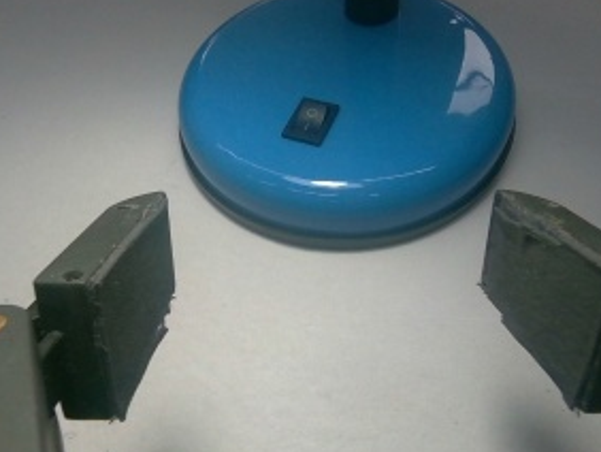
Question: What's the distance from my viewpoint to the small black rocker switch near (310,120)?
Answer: I'd say 170 millimeters.

